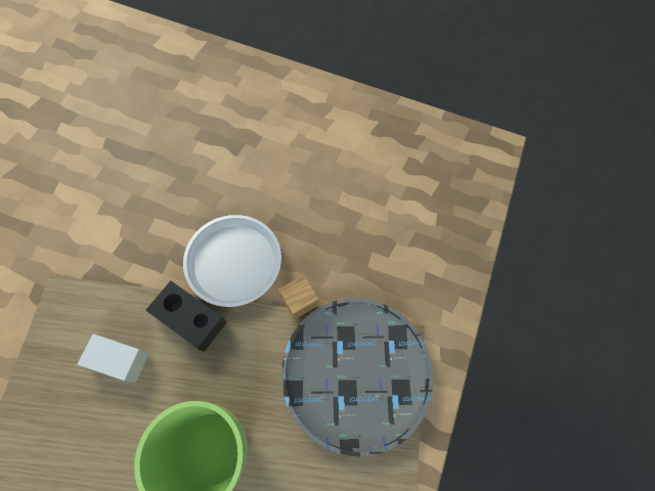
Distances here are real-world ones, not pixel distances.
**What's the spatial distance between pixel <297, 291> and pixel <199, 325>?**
12 cm

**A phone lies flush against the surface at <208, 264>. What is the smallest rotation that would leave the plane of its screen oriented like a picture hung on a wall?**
90°

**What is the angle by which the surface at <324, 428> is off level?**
21°

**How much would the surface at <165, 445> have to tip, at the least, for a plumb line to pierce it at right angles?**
83°

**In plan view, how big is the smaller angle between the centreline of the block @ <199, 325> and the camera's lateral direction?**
34°

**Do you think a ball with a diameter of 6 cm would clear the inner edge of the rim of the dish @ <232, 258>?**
yes

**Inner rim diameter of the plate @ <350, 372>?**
17 cm

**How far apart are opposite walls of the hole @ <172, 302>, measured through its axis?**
2 cm

